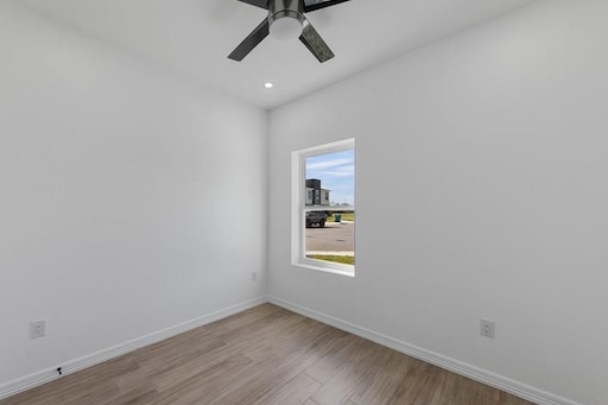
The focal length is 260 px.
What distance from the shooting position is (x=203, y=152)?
2895 millimetres

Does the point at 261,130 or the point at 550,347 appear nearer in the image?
the point at 550,347

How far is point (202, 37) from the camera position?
2.20 meters

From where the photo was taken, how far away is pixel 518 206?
2.08 m

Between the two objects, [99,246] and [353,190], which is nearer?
[99,246]

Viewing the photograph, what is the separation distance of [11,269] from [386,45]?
342 centimetres

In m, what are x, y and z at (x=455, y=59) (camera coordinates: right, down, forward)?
(1.20, -1.16, 2.35)

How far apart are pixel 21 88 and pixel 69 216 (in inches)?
37.9

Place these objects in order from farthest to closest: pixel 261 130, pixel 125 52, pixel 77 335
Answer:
pixel 261 130 → pixel 125 52 → pixel 77 335

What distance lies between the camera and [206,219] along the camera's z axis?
2.90 m

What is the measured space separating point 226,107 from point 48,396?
306 cm

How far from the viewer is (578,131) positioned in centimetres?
192

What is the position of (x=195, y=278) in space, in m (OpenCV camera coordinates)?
(-1.23, 0.85, 2.77)

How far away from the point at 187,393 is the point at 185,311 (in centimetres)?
102

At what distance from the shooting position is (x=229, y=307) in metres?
3.13

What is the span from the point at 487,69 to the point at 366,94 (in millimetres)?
975

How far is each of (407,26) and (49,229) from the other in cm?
320

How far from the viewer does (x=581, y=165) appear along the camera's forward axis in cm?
191

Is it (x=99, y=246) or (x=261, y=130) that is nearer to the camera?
(x=99, y=246)

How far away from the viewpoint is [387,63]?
2.70 meters

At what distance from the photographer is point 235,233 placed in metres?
3.25

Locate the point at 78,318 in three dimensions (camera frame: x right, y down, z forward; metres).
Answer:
(-1.84, 0.95, 1.91)

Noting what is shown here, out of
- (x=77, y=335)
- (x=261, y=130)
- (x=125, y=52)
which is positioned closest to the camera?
(x=77, y=335)
